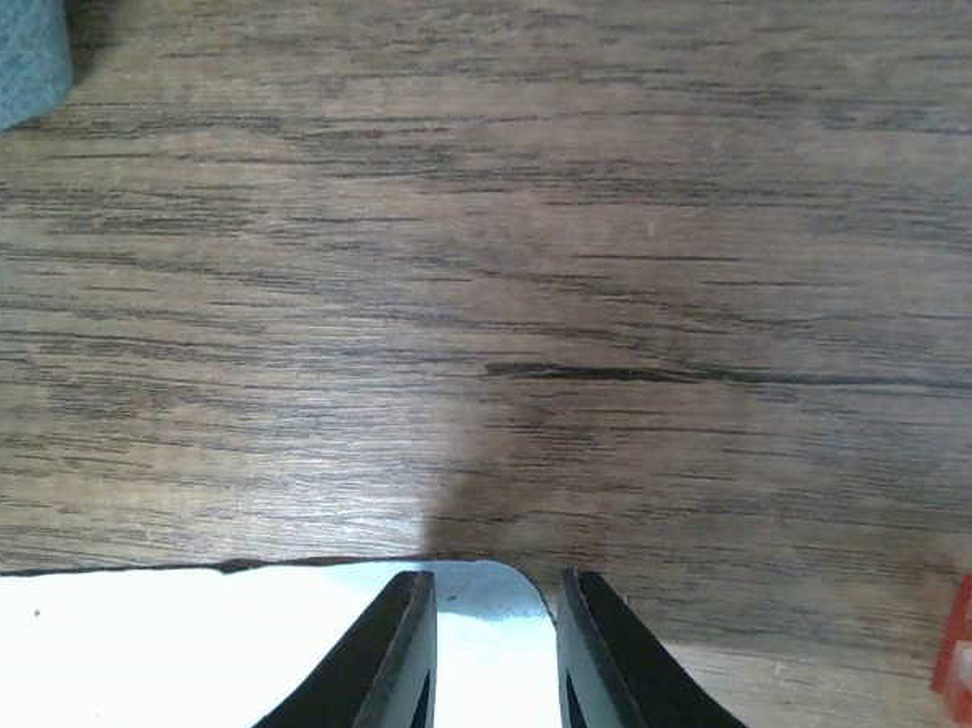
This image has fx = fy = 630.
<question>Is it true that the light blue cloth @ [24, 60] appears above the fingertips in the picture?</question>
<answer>yes</answer>
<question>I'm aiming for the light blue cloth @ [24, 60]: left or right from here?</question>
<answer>left</answer>
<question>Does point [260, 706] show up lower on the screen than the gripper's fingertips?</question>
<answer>yes</answer>
